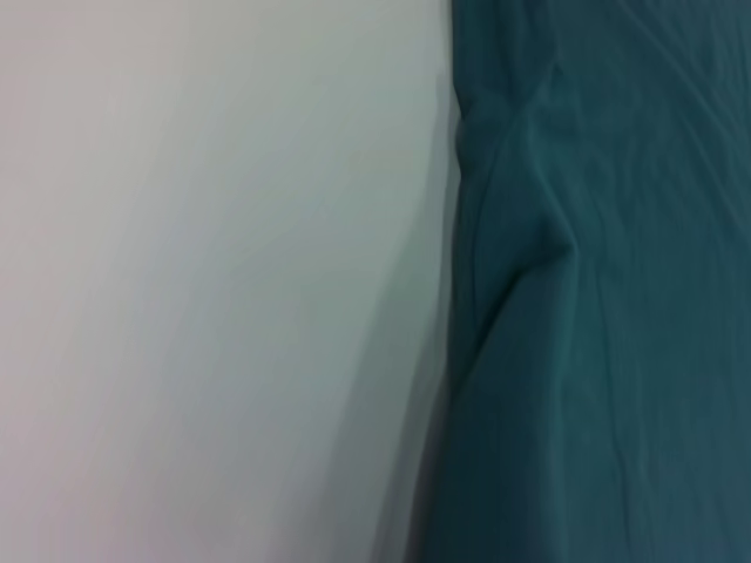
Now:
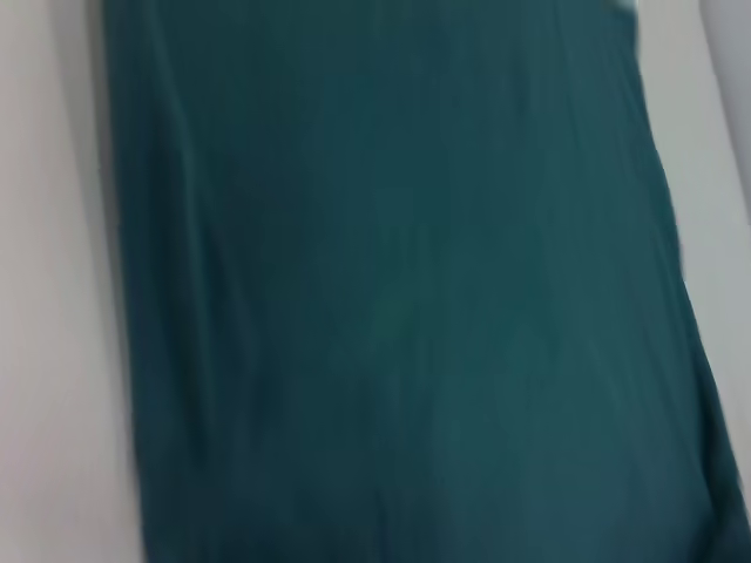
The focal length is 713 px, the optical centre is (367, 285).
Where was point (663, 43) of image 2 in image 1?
out of view
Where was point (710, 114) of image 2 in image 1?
out of view
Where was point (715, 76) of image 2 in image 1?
out of view
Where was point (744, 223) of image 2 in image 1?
out of view
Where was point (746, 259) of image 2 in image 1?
out of view
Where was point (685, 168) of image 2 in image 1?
out of view
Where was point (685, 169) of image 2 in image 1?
out of view
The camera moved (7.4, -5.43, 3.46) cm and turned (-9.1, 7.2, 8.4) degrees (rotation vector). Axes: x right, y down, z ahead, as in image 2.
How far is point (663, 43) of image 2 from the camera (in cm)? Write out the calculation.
Match in image 1: out of view, so can't triangulate
Depth by eye ≈ 74.0 cm
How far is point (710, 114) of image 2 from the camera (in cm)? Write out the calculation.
Match in image 1: out of view, so can't triangulate
Depth by eye ≈ 81.8 cm
